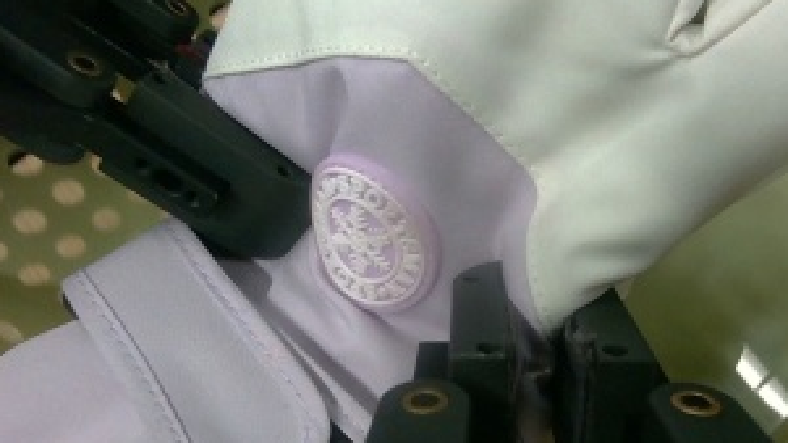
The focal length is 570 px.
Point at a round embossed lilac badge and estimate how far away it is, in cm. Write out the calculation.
Position in the image: (375, 242)
Opposite edges: (315, 183), (424, 293)
Size in the image = sqrt((424 - 315)^2 + (293 - 183)^2) = 155 px
True size ≈ 2.5 cm
Depth = focal length * true size / size in the image = 570 * 2.5 / 155 = 9.2 cm
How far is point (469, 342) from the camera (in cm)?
7.7
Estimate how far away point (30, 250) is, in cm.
18.6
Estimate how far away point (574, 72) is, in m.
0.08
